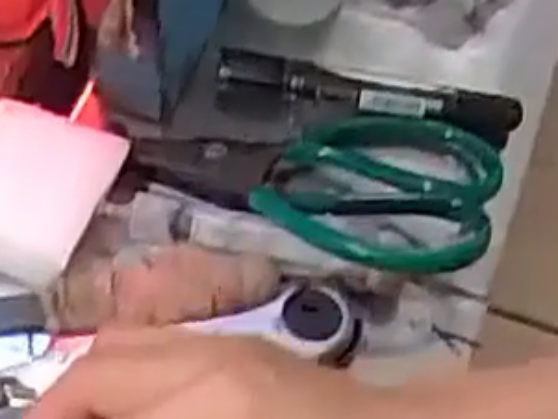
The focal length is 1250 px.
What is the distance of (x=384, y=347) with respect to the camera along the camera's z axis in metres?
0.533

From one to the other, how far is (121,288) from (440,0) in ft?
0.685

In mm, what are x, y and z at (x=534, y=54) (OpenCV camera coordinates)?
(120, -72, 591)

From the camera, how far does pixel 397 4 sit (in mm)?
592

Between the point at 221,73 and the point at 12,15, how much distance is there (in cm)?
12.6

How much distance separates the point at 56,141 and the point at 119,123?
0.053 meters

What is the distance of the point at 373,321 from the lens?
520mm

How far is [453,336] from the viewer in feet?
1.685

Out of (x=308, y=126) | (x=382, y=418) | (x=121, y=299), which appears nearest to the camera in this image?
(x=382, y=418)

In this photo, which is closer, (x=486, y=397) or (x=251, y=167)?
(x=486, y=397)

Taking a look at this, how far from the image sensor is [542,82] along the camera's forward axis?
584mm

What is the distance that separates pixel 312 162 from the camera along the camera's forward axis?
538 mm

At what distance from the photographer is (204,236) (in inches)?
19.72

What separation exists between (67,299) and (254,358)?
0.129m

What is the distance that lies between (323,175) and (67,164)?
0.351 ft

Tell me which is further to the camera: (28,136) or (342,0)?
(342,0)

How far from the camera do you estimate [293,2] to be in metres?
0.576

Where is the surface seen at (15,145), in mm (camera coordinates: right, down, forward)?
(-106, -26, 508)

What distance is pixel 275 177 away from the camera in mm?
533

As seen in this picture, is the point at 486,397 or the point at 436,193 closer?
the point at 486,397

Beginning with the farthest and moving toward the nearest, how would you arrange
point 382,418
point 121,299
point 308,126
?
point 308,126
point 121,299
point 382,418

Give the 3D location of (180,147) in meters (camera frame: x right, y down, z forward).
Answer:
(-0.041, -0.026, 0.531)

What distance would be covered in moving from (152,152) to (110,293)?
0.072 m
